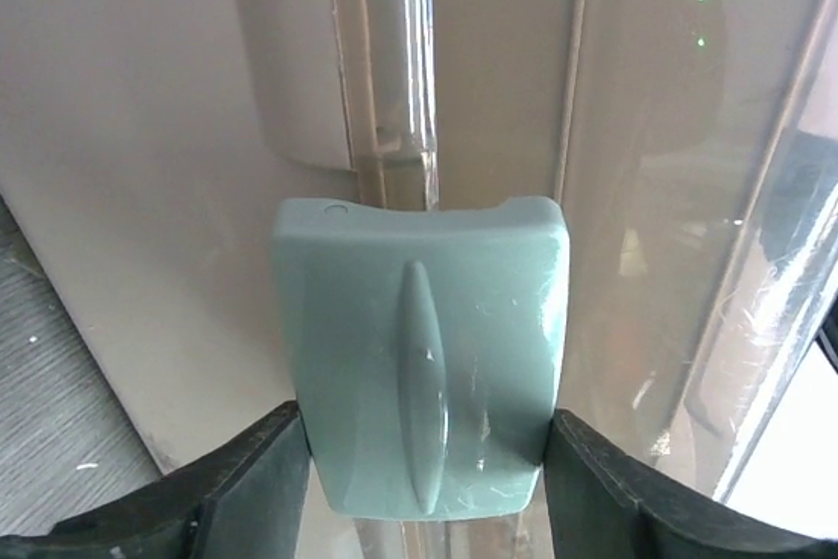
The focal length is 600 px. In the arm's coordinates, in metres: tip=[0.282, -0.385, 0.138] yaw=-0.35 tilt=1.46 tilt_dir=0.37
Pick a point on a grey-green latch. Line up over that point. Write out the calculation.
Grey-green latch: pixel (418, 362)
Where the gripper would land: (1, 394)
Offset right in the image ≈ -0.031 m, ignoring height (the point only appears right of the landing spot because of the viewpoint)
Offset up in the image ≈ 0.020 m
Image right, in the arm's axes = (cos(yaw), sin(yaw)) = (cos(-0.35), sin(-0.35)) = (0.939, -0.343)
Image up, in the arm's axes = (-sin(yaw), cos(yaw)) = (0.343, 0.939)
Move = offset right × image right + offset up × image up = -0.031 × (0.939, -0.343) + 0.020 × (0.343, 0.939) = (-0.022, 0.029) m
New position = tip + move = (0.282, -0.385) + (-0.022, 0.029) = (0.260, -0.356) m
Length of the move = √((-0.022)² + 0.029²) = 0.036 m
Lined up to begin with (within 0.02 m)? 0.036 ≥ 0.02, so no
